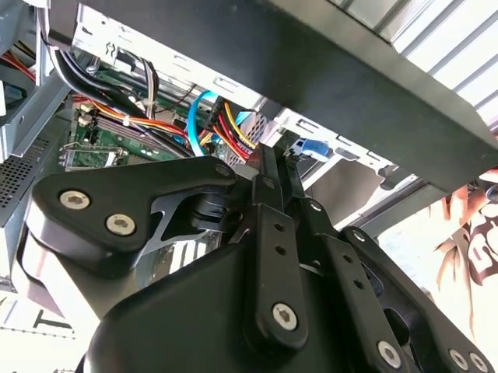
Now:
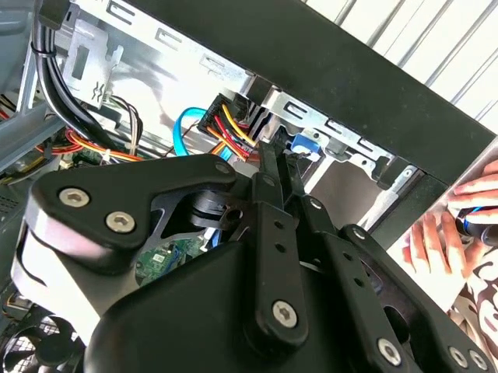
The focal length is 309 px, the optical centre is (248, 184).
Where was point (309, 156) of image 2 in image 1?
[315, 156]
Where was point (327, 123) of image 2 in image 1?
[338, 138]
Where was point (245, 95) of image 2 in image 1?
[257, 110]
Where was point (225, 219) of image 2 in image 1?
moved
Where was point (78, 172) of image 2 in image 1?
on the gripper
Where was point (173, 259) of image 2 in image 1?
hidden
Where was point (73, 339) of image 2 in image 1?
hidden
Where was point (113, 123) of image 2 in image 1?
[129, 66]
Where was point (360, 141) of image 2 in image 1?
[369, 153]
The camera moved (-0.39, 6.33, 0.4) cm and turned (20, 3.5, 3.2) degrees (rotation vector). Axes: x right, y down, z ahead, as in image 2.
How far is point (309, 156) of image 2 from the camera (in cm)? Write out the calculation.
Match in image 1: (315, 156)
Lens distortion: small
With the camera's turn undone = (315, 156) rotated by (-20, -3.5, -3.2) degrees = (298, 262)
Disparity in y = 262 - 156 = 106 px
Pixels from centre = 262 - 184 = 78 px
Depth = (focal length * move down - pixels from centre * move ahead) / disparity = (309 * 6.33 - 78 * 0.4) / 106 = (1955.97 - 31.2) / 106 = 1924.77 / 106 = 18.2 cm
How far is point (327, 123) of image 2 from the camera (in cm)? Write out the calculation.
Match in image 1: (338, 138)
Lens distortion: small
With the camera's turn undone = (338, 138) rotated by (-20, -3.5, -3.2) degrees = (319, 242)
Disparity in y = 242 - 123 = 119 px
Pixels from centre = 242 - 184 = 58 px
Depth = (focal length * move down - pixels from centre * move ahead) / disparity = (309 * 6.33 - 58 * 0.4) / 119 = (1955.97 - 23.2) / 119 = 1932.77 / 119 = 16.2 cm
